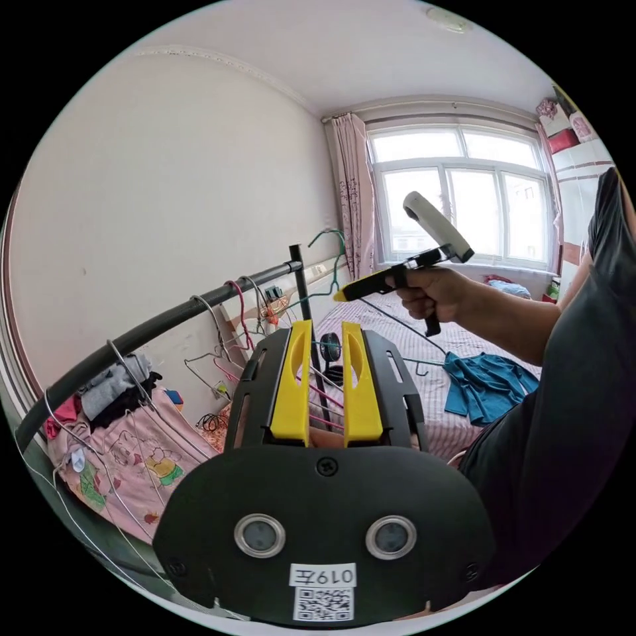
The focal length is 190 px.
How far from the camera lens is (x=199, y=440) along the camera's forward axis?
2.840 feet

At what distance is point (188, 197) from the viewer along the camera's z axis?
3.662ft

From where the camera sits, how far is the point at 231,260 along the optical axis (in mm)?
1588

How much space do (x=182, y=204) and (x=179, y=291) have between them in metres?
0.738

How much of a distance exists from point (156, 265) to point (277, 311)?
116.2cm

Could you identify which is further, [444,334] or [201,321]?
[444,334]

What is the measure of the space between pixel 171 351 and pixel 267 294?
101.4 centimetres

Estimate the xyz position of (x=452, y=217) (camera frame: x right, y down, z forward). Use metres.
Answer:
(2.431, -1.940, 2.583)

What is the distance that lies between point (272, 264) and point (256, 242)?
0.311 m

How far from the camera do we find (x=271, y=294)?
1785 mm

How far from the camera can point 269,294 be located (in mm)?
1770

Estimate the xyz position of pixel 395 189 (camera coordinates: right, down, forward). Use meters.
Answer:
(1.440, -2.553, 2.843)

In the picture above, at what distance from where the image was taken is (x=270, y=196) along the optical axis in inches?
71.93

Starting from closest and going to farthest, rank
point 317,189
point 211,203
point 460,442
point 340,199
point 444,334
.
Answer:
point 460,442 < point 211,203 < point 444,334 < point 317,189 < point 340,199

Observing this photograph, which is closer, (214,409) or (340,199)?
(214,409)

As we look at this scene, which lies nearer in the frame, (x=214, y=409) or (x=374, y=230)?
(x=214, y=409)

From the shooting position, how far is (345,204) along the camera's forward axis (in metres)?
2.942

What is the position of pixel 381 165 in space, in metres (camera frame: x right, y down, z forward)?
(1.166, -2.970, 2.665)

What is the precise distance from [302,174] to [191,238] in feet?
6.240

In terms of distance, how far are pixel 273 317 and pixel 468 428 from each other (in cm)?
185.8

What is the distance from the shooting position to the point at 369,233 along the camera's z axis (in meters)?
2.959

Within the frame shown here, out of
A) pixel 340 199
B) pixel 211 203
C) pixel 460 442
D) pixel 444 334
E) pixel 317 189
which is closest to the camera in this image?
pixel 460 442

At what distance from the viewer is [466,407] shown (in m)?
1.037
